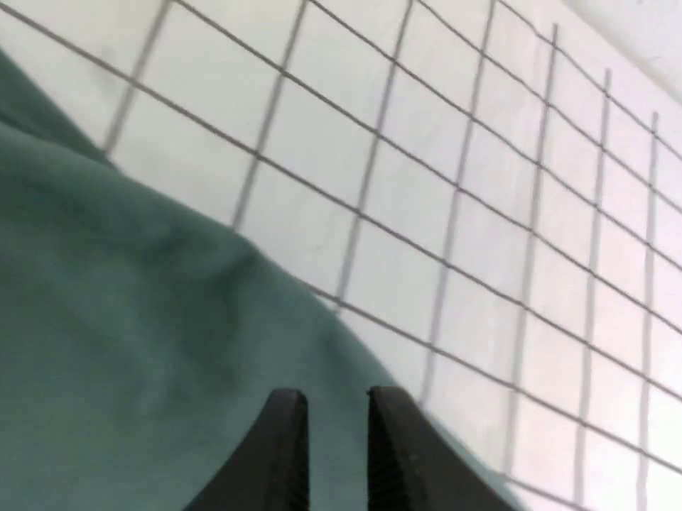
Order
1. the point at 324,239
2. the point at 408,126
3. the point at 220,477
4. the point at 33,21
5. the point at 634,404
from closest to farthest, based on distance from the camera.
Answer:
the point at 220,477
the point at 33,21
the point at 324,239
the point at 408,126
the point at 634,404

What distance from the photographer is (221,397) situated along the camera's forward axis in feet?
0.69

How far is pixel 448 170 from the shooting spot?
299 mm

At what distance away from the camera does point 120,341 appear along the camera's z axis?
19.6 centimetres

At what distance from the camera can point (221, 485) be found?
0.08 meters

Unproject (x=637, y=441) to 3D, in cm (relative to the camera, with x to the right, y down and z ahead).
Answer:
(15.2, 9.6, 33.6)

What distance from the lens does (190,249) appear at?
21.7cm

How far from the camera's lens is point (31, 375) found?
18.0cm

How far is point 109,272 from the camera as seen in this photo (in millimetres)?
198

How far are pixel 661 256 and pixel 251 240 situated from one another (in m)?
0.27

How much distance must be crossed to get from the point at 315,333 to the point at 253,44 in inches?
4.53

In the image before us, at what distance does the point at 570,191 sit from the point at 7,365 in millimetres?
284

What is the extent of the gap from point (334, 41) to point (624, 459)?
0.808 ft

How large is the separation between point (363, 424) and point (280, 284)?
0.06m

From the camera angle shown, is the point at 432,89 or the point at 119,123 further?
the point at 432,89

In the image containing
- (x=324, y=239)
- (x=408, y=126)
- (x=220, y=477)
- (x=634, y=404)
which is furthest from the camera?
(x=634, y=404)

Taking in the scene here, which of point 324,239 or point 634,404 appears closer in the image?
point 324,239

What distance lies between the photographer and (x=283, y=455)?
0.09 metres

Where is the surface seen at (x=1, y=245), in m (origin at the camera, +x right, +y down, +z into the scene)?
(-0.097, -0.003, 0.182)

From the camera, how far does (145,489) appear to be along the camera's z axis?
7.54 inches

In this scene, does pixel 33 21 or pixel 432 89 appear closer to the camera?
pixel 33 21

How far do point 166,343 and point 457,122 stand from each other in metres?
0.18

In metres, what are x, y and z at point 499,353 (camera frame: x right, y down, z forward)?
(0.071, 0.044, 0.291)
